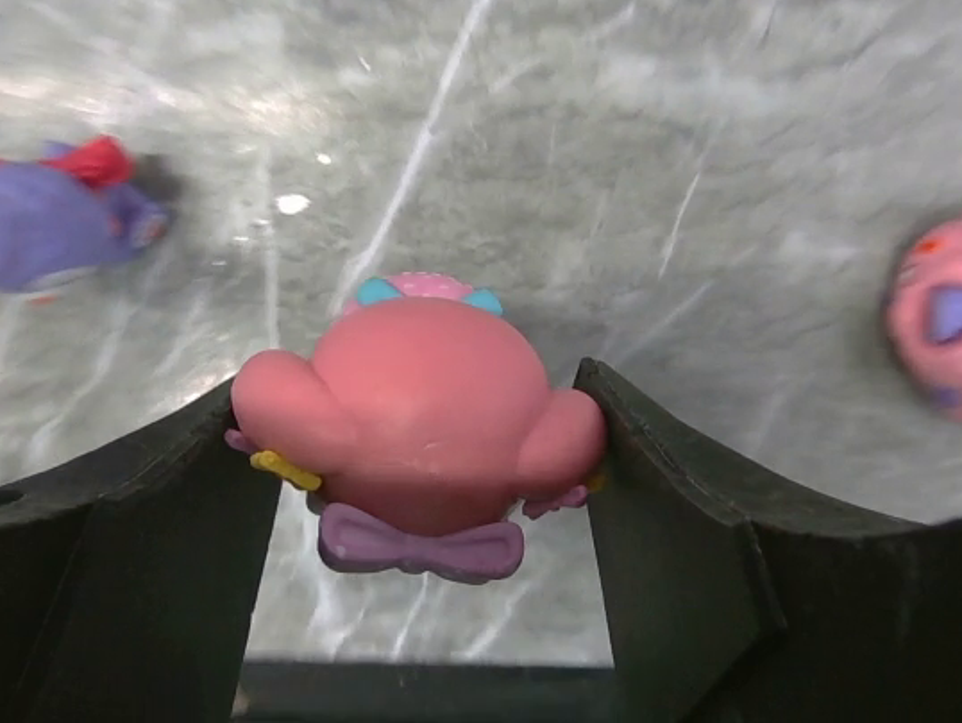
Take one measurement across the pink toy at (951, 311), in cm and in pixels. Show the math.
Real size: about 5.4 cm
Edge pixels: (951, 221), (951, 416)
Size in the image = 416 - 221 = 195 px
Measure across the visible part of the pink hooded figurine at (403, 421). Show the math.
Real size: about 4.5 cm
Edge pixels: (324, 337), (523, 550)
Size in the image = sqrt((523 - 324)^2 + (550 - 337)^2) = 291 px
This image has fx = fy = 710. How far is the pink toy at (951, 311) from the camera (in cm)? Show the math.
Distance from the camera = focal length * real size / size in the image = 710 * 5.4 / 195 = 19.7 cm
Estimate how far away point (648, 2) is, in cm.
19.4
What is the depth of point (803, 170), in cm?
20.1
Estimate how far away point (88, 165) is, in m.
0.166
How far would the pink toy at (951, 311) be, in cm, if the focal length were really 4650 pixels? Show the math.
Distance from the camera = focal length * real size / size in the image = 4650 * 5.4 / 195 = 128.8 cm
